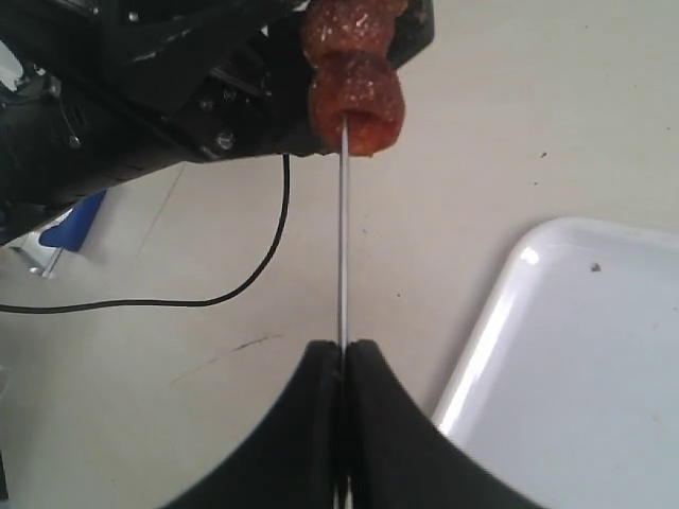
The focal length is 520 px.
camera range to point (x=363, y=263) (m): 0.395
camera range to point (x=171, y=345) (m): 0.561
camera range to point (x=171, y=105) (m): 0.167
